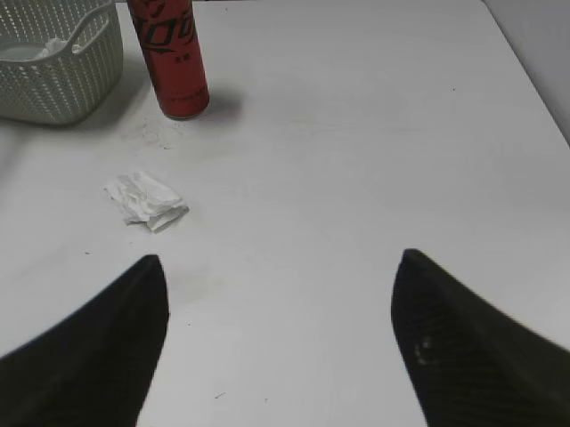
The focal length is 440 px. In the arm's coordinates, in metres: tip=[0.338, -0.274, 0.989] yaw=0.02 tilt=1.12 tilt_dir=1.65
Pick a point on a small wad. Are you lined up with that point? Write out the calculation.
Small wad: pixel (144, 200)
Going straight down, the gripper lands: below the picture
Error right in the picture ≈ -0.134 m
Error up in the picture ≈ 0.184 m
Picture right, in the arm's axes = (cos(yaw), sin(yaw)) = (cos(0.02), sin(0.02)) = (1.000, 0.020)
Picture up, in the arm's axes = (-sin(yaw), cos(yaw)) = (-0.020, 1.000)
Move = error right * picture right + error up * picture up = -0.134 * (1.000, 0.020) + 0.184 * (-0.020, 1.000) = (-0.138, 0.181) m
Goal = tip + move = (0.338, -0.274) + (-0.138, 0.181) = (0.200, -0.093) m
Length of the move = sqrt((-0.138)^2 + 0.181^2) = 0.228 m
Lined up (within 0.02 m)? 0.228 >= 0.02, so no
